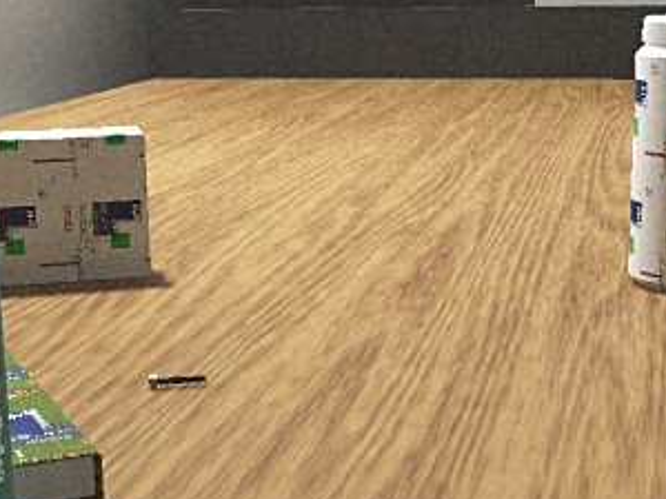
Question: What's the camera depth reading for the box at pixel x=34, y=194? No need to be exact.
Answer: 84cm.

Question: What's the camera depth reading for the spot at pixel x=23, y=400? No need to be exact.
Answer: 56cm.

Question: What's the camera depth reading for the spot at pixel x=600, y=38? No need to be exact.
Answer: 217cm.

